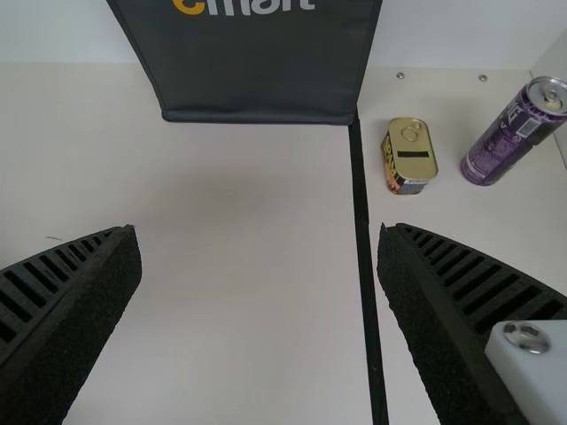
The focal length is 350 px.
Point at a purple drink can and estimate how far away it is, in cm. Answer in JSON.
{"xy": [536, 112], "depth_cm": 36.8}
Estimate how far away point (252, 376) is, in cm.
39.1
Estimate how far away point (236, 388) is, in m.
0.386
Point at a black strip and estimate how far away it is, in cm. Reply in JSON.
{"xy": [357, 159], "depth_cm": 51.4}
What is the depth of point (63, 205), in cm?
47.7
